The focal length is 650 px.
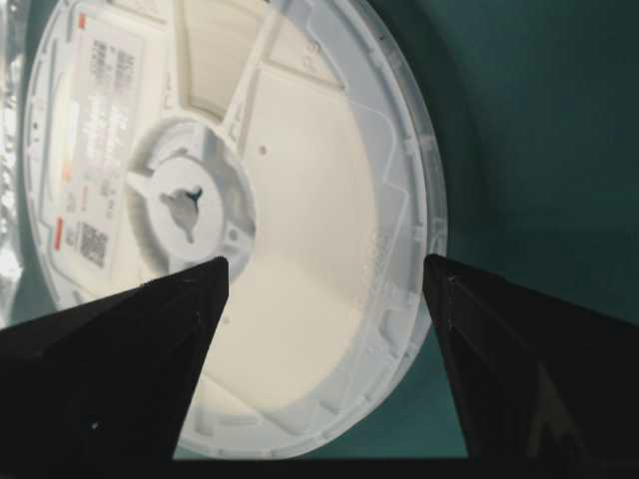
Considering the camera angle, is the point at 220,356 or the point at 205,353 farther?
the point at 220,356

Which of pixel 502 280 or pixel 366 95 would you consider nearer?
pixel 502 280

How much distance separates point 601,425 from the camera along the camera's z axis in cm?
7.4

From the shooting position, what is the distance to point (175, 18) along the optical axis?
202 millimetres

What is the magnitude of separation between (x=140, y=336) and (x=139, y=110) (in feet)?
0.417

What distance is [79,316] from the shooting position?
0.360ft

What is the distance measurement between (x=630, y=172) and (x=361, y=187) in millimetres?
63

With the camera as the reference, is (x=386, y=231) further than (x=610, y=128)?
Yes

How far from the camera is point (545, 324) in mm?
94

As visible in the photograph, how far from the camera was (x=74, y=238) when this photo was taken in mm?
249

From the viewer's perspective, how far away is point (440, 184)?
160 mm

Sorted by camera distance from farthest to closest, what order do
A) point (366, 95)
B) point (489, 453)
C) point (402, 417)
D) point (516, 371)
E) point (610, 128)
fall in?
point (402, 417), point (366, 95), point (610, 128), point (489, 453), point (516, 371)

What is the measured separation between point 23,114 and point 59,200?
49 mm

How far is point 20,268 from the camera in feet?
0.963

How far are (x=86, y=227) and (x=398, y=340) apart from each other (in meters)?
0.135

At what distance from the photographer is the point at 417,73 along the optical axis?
0.164 metres

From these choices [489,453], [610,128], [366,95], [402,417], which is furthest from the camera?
[402,417]

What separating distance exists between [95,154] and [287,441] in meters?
0.123

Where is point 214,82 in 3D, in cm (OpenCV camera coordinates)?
(-3.1, -5.1, 19.7)

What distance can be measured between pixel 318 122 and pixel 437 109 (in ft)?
0.106

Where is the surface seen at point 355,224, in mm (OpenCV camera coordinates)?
(11, -7, 173)

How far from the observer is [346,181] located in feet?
0.565

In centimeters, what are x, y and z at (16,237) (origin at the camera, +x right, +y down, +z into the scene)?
(-13.4, -0.5, 29.0)
